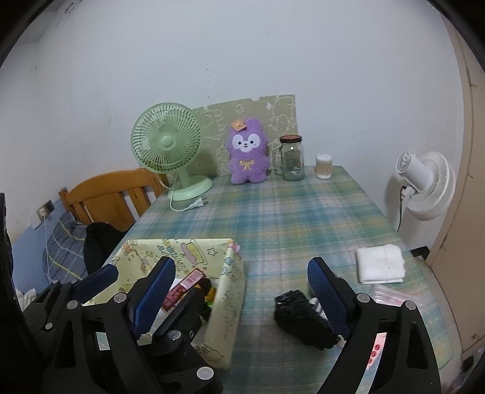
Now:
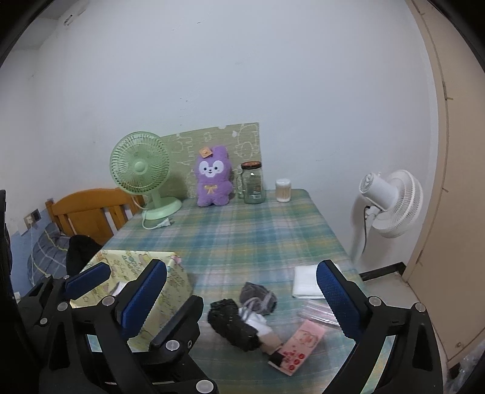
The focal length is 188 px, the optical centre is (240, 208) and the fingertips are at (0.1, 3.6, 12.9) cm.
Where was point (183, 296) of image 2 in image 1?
[242, 291]
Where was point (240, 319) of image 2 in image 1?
[317, 314]
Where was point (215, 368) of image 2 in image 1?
[287, 373]
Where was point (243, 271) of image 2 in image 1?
[301, 255]
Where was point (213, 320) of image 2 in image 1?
[284, 318]
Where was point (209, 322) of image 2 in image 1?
[275, 320]
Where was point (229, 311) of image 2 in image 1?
[302, 305]
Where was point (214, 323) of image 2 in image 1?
[284, 321]
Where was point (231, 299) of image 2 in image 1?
[298, 291]
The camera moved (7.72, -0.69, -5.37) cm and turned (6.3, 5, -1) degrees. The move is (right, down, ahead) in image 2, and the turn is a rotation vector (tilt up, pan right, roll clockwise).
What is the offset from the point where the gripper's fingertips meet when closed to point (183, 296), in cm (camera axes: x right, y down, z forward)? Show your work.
Match in image 1: (242, 291)
Lens distortion: too large to triangulate
Depth ≈ 29.0 cm
Right of the camera ≈ -10.1 cm
Down from the camera ≈ 15.3 cm
Offset = (right, down, depth) − fingertips = (-10.1, 15.3, 29.0) − (0.1, 3.6, 12.9) = (-10.2, 11.7, 16.1) cm
Between the fingers? no
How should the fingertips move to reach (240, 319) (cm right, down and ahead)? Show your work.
Match in image 1: (317, 314)
Lens distortion: too large to triangulate
Depth ≈ 23.6 cm
Right of the camera ≈ 0.0 cm
Down from the camera ≈ 16.0 cm
Offset = (right, down, depth) − fingertips = (0.0, 16.0, 23.6) − (0.1, 3.6, 12.9) = (-0.1, 12.4, 10.7) cm
Between the fingers? no
